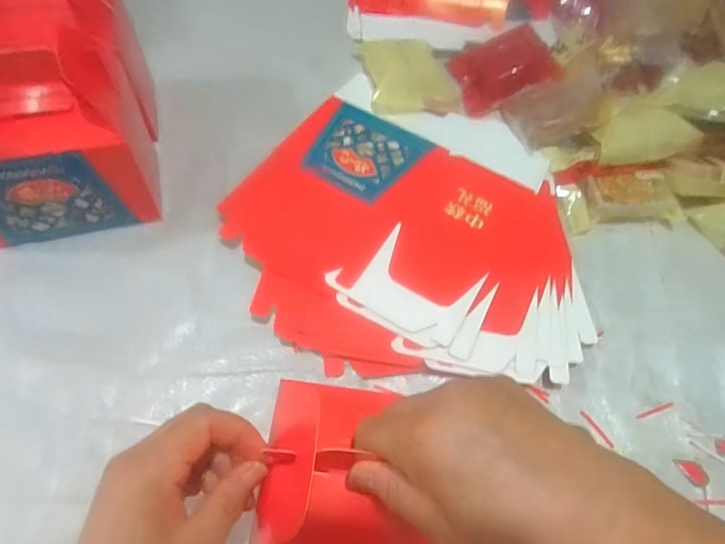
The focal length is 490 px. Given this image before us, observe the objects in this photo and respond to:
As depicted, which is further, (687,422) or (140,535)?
(687,422)

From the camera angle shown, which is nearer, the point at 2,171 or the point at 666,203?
the point at 2,171

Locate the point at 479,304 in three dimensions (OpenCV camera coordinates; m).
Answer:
(0.110, 0.031, 0.462)

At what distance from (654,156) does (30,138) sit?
0.598 metres

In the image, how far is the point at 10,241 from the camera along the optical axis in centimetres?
46.9

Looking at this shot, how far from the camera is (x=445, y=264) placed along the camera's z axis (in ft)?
1.579

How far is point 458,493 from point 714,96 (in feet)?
1.669

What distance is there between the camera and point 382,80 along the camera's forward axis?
58.7 centimetres

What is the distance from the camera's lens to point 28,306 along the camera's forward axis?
455 mm

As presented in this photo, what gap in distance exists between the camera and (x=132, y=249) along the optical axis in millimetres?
490

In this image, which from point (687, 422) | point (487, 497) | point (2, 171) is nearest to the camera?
point (487, 497)

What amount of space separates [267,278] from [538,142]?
34.8 cm

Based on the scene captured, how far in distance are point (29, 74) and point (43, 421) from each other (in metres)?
0.301

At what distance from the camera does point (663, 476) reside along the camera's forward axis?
42.3 centimetres

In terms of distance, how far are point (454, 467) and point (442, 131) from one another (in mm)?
445

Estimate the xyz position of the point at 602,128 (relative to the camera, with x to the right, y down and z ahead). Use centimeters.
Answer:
(26.2, -15.7, 53.8)

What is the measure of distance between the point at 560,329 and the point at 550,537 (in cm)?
29.5

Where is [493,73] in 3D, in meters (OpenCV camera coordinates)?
(0.162, -0.244, 0.607)

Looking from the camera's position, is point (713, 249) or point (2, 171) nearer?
point (2, 171)

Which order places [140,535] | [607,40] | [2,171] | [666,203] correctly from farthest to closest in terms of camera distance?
[607,40]
[666,203]
[2,171]
[140,535]

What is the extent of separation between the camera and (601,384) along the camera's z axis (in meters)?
0.462

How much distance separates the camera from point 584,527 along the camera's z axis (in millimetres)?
196

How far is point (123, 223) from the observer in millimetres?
496
